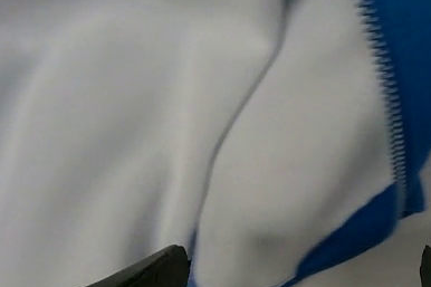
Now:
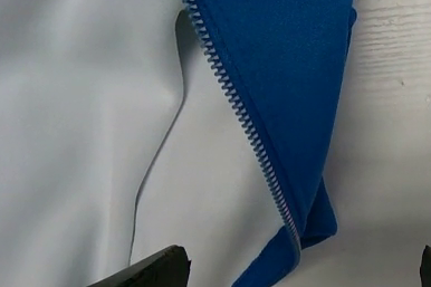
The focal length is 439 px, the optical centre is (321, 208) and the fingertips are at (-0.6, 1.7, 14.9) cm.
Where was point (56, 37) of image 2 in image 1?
out of view
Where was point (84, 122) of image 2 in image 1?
[165, 68]
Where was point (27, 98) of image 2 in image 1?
[110, 38]
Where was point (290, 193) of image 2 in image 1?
[409, 149]
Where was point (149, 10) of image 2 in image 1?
out of view
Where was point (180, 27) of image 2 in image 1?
out of view
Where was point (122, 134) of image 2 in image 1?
[205, 83]
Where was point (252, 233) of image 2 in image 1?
[345, 198]
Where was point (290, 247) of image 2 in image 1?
[390, 213]
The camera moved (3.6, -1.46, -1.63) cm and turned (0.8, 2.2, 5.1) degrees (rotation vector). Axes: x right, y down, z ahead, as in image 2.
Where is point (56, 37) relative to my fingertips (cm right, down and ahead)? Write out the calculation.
In image 1: out of view, so can't triangulate
Depth by eye ≈ 21.0 cm
Right of the camera ≈ -12.9 cm
Down from the camera ≈ -8.3 cm
Offset = (right, down, depth) − fingertips = (-12.9, -8.3, 21.0) − (-0.6, 1.7, 14.9) = (-12.3, -10.0, 6.1) cm
Between the fingers? no
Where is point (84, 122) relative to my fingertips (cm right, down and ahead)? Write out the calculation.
In image 1: (165, 68)
Lens distortion: small
Corrected for the turn = (165, 68) rotated by (-0.8, -2.2, -5.1) degrees = (135, 88)
Shift in x = 135 − 84 = 51 px
Pixels from centre = 135 − 321 = -186 px
Depth = (focal length × move right − pixels from centre × move ahead) / shift = (439 × 3.6 − (-186) × (-1.63)) / 51 = (1580.4 − 303.18) / 51 = 1277.22 / 51 = 25.0 cm
Right of the camera ≈ -13.6 cm
Down from the camera ≈ -5.0 cm
Offset = (right, down, depth) − fingertips = (-13.6, -5.0, 25.0) − (-0.6, 1.7, 14.9) = (-13.0, -6.7, 10.1) cm
Between the fingers? no
